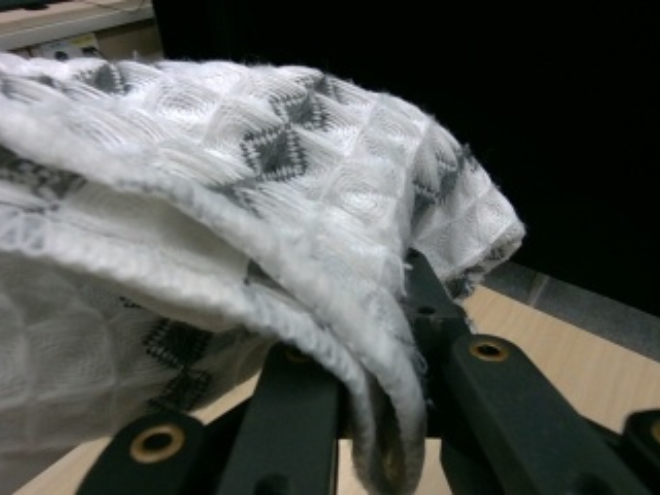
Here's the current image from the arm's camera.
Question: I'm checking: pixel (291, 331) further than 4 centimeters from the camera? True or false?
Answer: true

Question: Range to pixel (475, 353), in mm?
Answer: 70 millimeters

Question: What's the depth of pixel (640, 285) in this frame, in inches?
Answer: 40.0 inches

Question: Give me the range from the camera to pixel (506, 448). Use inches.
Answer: 2.1 inches

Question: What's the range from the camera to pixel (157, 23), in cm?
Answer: 139.7 centimeters

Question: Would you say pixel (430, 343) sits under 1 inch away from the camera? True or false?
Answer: false

